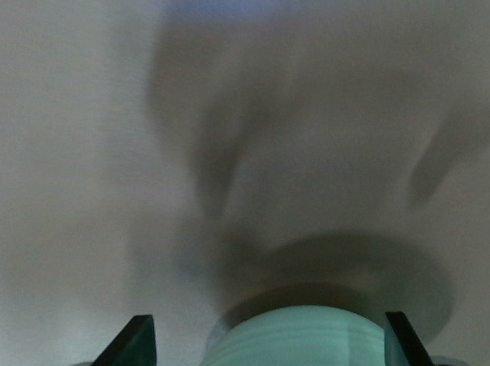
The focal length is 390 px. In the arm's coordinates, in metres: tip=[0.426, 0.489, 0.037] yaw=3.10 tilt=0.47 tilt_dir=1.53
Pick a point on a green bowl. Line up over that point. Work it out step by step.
Green bowl: pixel (291, 360)
Going straight down, the gripper lands at: (274, 247)
Error right in the image ≈ 0.008 m
Error up in the image ≈ -0.010 m
Image right, in the arm's axes = (cos(yaw), sin(yaw)) = (cos(3.10), sin(3.10)) = (-0.999, 0.042)
Image up, in the arm's axes = (-sin(yaw), cos(yaw)) = (-0.042, -0.999)
Move = error right × image right + error up × image up = 0.008 × (-0.999, 0.042) + (-0.010) × (-0.042, -0.999) = (-0.008, 0.010) m
Target = tip + move = (0.426, 0.489) + (-0.008, 0.010) = (0.418, 0.499) m
Length of the move = √((-0.008)² + 0.010²) = 0.013 m
Lined up to begin with (within 0.02 m)? 0.013 < 0.02, so yes
